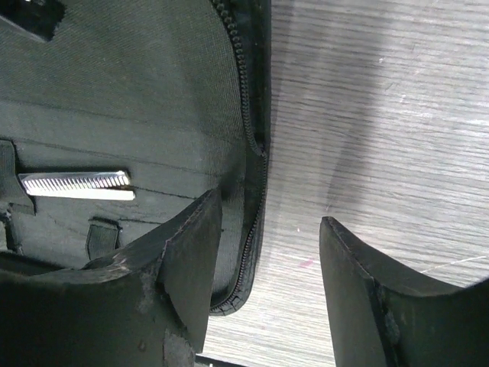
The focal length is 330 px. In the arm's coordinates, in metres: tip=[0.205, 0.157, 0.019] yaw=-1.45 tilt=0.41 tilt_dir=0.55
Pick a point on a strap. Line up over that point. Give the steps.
Strap: pixel (3, 185)
Going straight down, the gripper lands at: (272, 206)
Gap right in the picture ≈ -0.138 m
Gap up in the picture ≈ 0.004 m
Picture right, in the arm's axes = (cos(yaw), sin(yaw)) = (cos(-1.45), sin(-1.45)) = (0.121, -0.993)
Picture up, in the arm's axes = (-sin(yaw), cos(yaw)) = (0.993, 0.121)
Move = gap right · picture right + gap up · picture up = -0.138 · (0.121, -0.993) + 0.004 · (0.993, 0.121) = (-0.013, 0.138) m
Goal = tip + move = (0.205, 0.157) + (-0.013, 0.138) = (0.192, 0.295) m
Distance to move = √((-0.013)² + 0.138²) = 0.139 m
Already lined up (within 0.02 m)? 0.139 ≥ 0.02, so no
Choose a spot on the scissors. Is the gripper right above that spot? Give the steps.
Scissors: pixel (75, 185)
Going straight down, the gripper lands at: (272, 206)
Gap right in the picture ≈ -0.097 m
Gap up in the picture ≈ 0.007 m
Picture right, in the arm's axes = (cos(yaw), sin(yaw)) = (cos(-1.45), sin(-1.45)) = (0.121, -0.993)
Picture up, in the arm's axes = (-sin(yaw), cos(yaw)) = (0.993, 0.121)
Move = gap right · picture right + gap up · picture up = -0.097 · (0.121, -0.993) + 0.007 · (0.993, 0.121) = (-0.005, 0.097) m
Goal = tip + move = (0.205, 0.157) + (-0.005, 0.097) = (0.200, 0.254) m
Distance to move = √((-0.005)² + 0.097²) = 0.097 m
Lined up (within 0.02 m)? 0.097 ≥ 0.02, so no
